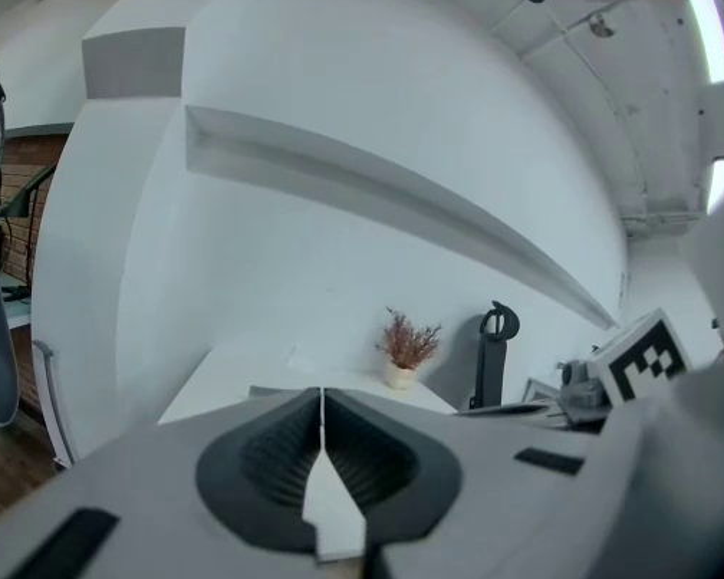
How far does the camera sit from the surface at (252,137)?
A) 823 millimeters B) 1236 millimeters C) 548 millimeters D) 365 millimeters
C

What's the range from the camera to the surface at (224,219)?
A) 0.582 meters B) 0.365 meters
A

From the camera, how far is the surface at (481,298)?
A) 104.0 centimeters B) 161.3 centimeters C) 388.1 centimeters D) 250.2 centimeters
A

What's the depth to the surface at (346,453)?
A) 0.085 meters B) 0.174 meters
A

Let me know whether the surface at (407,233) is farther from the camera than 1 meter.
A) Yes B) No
B

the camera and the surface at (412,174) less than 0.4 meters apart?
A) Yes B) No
B

